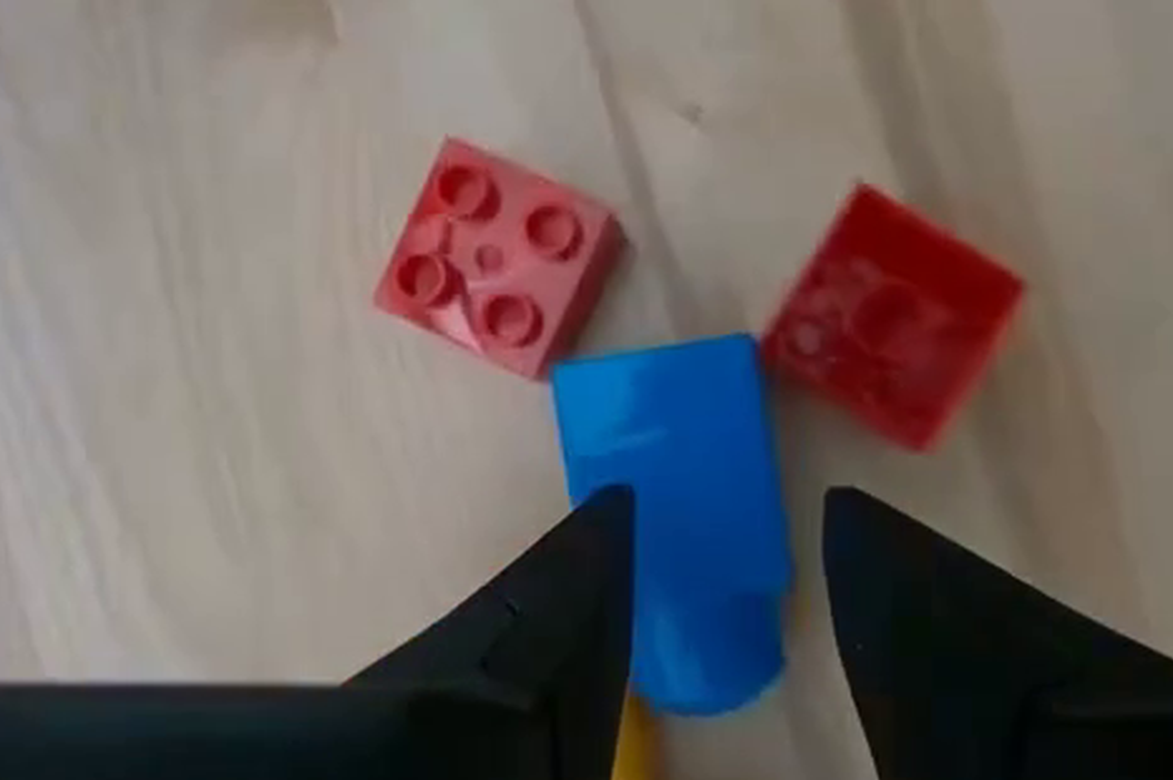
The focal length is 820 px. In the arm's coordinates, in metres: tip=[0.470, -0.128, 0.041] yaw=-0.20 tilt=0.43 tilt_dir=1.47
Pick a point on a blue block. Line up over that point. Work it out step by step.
Blue block: pixel (670, 517)
Going straight down, the gripper lands at: (728, 526)
Offset right in the image ≈ -0.008 m
Offset up in the image ≈ 0.001 m
Image right, in the arm's axes = (cos(yaw), sin(yaw)) = (cos(-0.20), sin(-0.20)) = (0.980, -0.199)
Image up, in the arm's axes = (-sin(yaw), cos(yaw)) = (0.199, 0.980)
Move = offset right × image right + offset up × image up = -0.008 × (0.980, -0.199) + 0.001 × (0.199, 0.980) = (-0.008, 0.003) m
New position = tip + move = (0.470, -0.128) + (-0.008, 0.003) = (0.462, -0.125) m
Distance to move = √((-0.008)² + 0.003²) = 0.009 m
Lined up before the move (within 0.02 m)? 0.009 < 0.02, so yes
